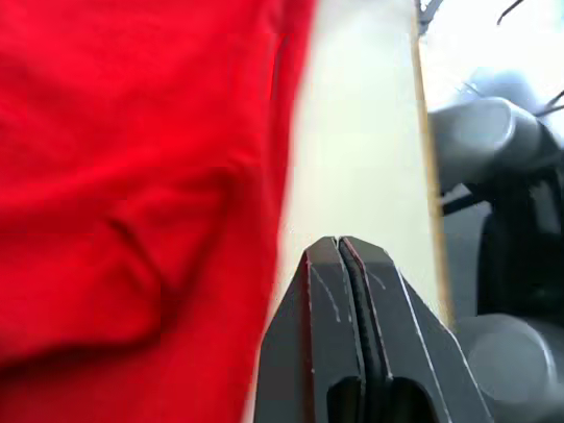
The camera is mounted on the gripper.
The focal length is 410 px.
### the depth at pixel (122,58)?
Looks like 20.8 cm.

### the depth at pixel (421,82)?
Looks like 25.3 cm.

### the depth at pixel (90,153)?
Looks like 17.5 cm.

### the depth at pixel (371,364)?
Looks like 6.0 cm.

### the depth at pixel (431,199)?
Looks like 20.8 cm.

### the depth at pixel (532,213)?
Looks like 37.9 cm.

